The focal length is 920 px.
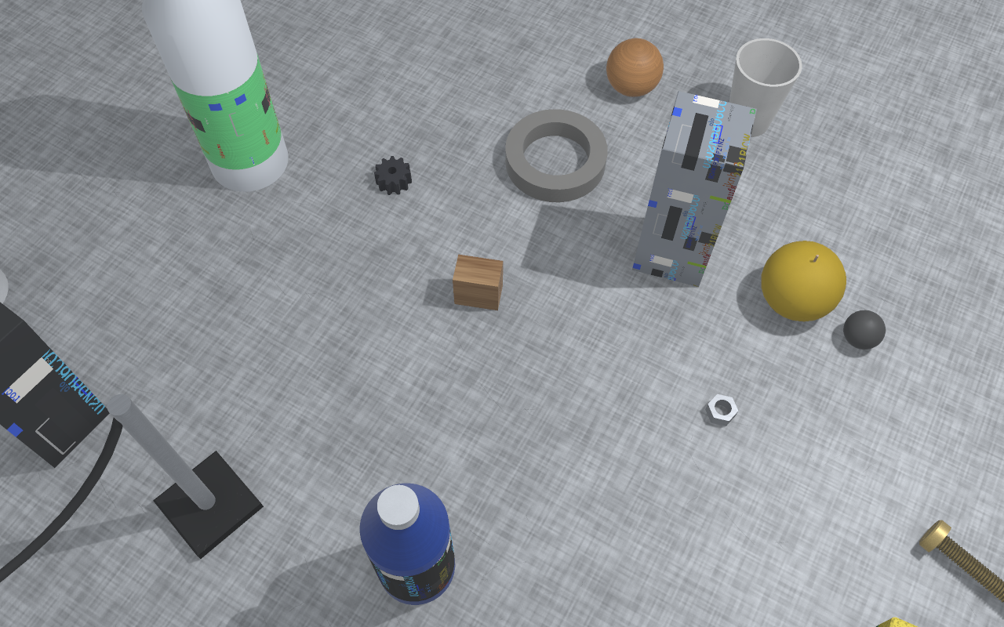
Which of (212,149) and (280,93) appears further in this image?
(280,93)

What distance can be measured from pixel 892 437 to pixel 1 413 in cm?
80.7

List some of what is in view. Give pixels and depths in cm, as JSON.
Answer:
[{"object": "box", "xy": [693, 186], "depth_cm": 83.3}, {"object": "bolt", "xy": [961, 557], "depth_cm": 81.3}]

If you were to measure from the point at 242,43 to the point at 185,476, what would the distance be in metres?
0.41

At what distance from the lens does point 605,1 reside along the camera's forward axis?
117.7cm

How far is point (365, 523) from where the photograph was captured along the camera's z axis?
707mm

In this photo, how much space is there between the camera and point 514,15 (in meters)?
1.16

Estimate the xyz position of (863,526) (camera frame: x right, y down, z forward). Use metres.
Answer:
(0.333, 0.197, 0.846)

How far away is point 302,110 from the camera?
3.562 feet

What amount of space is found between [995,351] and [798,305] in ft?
0.72

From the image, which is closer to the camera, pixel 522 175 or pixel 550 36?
pixel 522 175

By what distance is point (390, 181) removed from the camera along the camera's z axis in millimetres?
1012

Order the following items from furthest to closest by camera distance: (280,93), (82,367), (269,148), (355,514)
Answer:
(280,93), (269,148), (82,367), (355,514)

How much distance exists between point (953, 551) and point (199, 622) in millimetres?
668

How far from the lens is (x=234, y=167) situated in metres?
0.99

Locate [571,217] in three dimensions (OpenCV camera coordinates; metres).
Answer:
(0.077, -0.106, 1.013)

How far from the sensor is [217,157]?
3.212 ft

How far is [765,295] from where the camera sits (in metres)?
0.93
